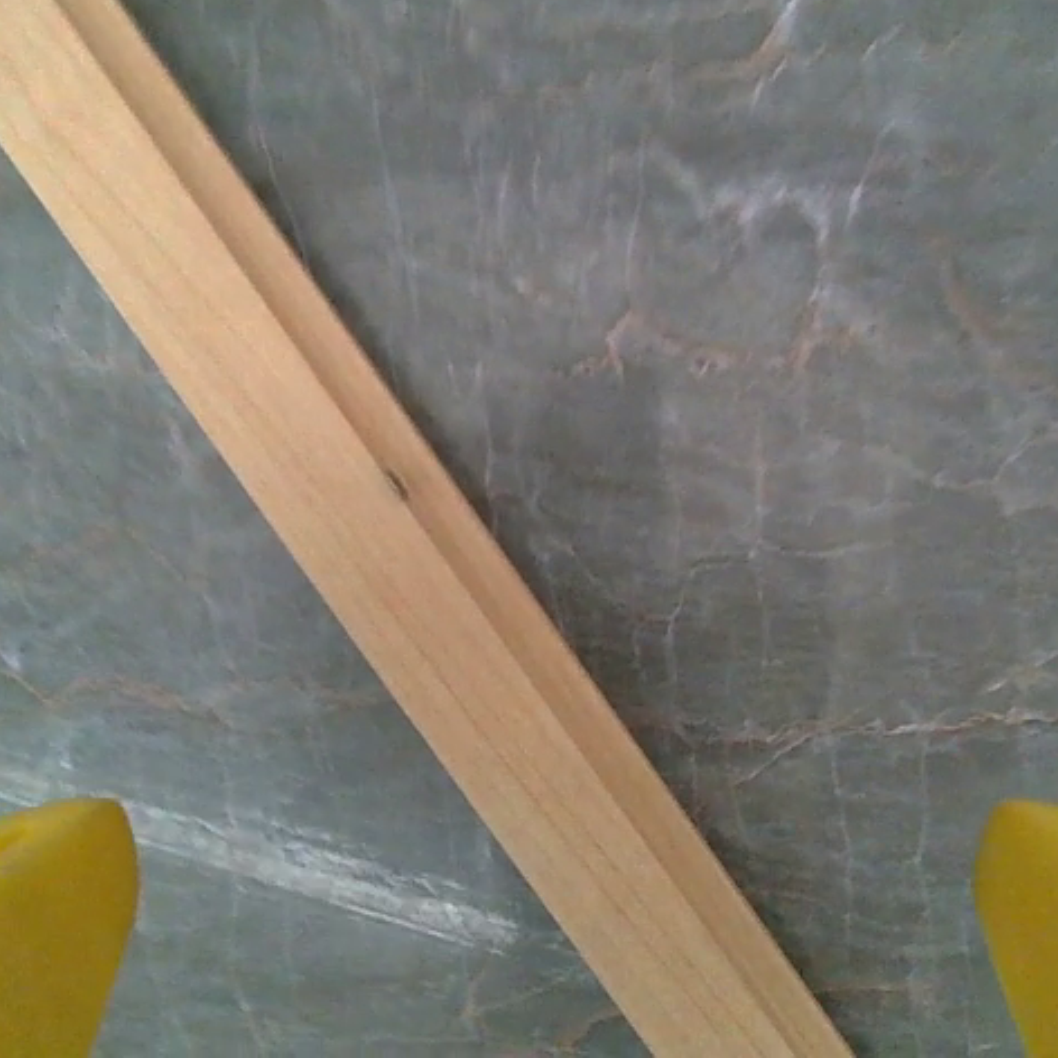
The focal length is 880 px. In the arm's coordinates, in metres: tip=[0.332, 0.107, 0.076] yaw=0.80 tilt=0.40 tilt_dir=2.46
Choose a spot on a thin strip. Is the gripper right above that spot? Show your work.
Thin strip: at (48, 59)
Going straight down, the gripper lands at: (566, 733)
Offset right in the picture ~ -0.075 m
Offset up in the picture ~ 0.100 m
Picture right, in the arm's axes = (cos(yaw), sin(yaw)) = (cos(0.80), sin(0.80)) = (0.697, 0.717)
Picture up, in the arm's axes = (-sin(yaw), cos(yaw)) = (-0.717, 0.697)
Move = offset right * picture right + offset up * picture up = -0.075 * (0.697, 0.717) + 0.100 * (-0.717, 0.697) = (-0.124, 0.016) m
Target = tip + move = (0.332, 0.107) + (-0.124, 0.016) = (0.208, 0.123) m
Distance to move = sqrt((-0.124)**2 + 0.016**2) = 0.125 m
Lined up (within 0.02 m)? 0.125 >= 0.02, so no
